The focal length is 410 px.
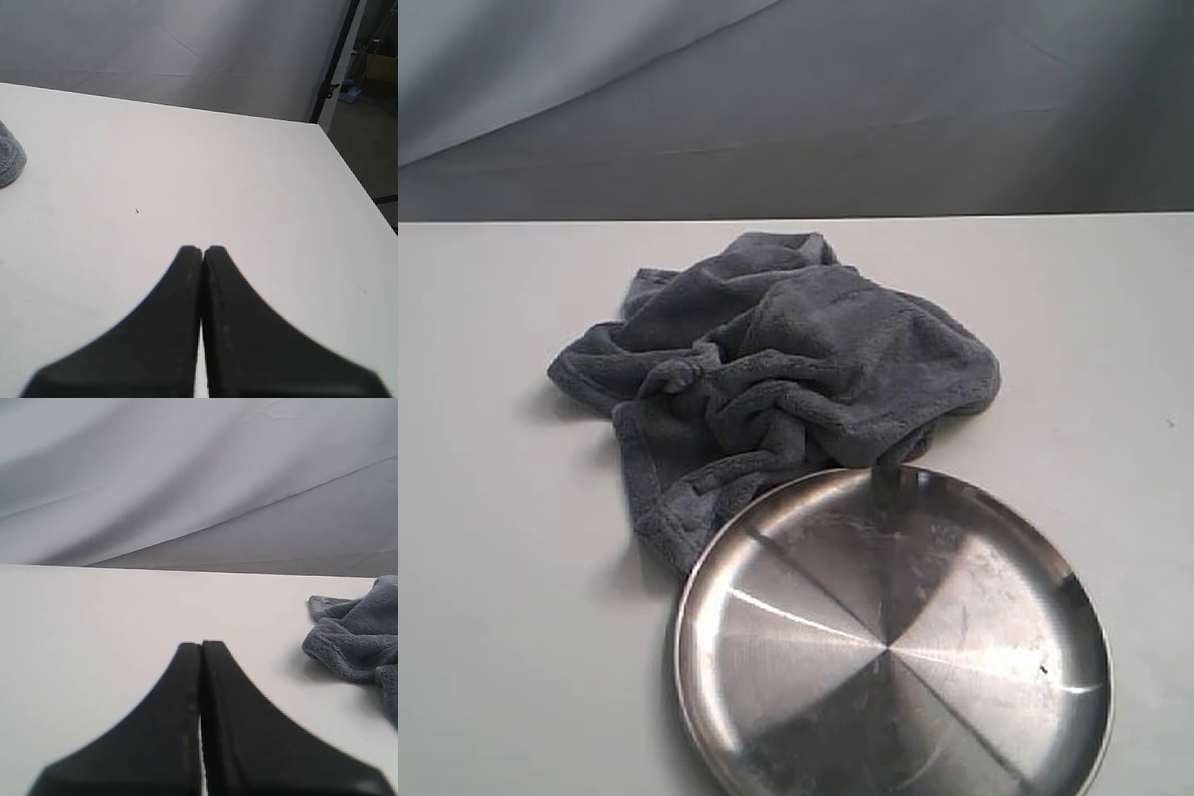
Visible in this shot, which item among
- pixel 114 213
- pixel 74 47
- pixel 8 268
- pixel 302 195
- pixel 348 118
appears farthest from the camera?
pixel 348 118

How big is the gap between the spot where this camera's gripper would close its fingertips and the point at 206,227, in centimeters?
30.9

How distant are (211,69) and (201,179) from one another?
694mm

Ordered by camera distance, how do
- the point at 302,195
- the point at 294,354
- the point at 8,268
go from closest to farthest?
1. the point at 294,354
2. the point at 8,268
3. the point at 302,195

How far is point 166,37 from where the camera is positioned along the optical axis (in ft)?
3.475

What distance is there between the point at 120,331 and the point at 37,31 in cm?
111.6

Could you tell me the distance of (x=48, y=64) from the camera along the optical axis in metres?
1.068

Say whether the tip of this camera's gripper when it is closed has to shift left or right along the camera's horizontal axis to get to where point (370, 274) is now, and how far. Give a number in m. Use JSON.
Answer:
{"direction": "right", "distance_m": 0.170}

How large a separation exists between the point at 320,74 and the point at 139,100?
1.673 feet

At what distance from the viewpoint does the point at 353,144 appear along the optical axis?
2.469m

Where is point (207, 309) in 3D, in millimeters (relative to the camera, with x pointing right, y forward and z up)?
(2, 97, -26)

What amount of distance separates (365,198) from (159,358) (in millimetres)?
524

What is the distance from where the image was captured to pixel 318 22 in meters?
1.051

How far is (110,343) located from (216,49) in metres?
1.103

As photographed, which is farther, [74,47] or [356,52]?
[356,52]

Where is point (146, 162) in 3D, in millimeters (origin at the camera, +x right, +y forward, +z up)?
(-67, 514, 46)

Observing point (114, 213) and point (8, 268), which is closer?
point (8, 268)

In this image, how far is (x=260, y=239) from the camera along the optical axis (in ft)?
1.409

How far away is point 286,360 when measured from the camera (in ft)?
0.201

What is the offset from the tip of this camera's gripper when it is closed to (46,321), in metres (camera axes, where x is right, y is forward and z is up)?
(-0.114, 0.188, -0.062)

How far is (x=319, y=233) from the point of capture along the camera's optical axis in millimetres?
456

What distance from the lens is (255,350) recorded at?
2.55 inches

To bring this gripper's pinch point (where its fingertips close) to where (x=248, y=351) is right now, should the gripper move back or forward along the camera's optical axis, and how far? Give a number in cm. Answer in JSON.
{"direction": "back", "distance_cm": 5.7}

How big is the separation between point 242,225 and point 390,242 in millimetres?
170

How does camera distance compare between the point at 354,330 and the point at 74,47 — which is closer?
the point at 354,330

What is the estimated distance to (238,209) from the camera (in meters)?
0.465

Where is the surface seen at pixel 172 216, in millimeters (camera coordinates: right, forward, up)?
(-28, 436, -18)
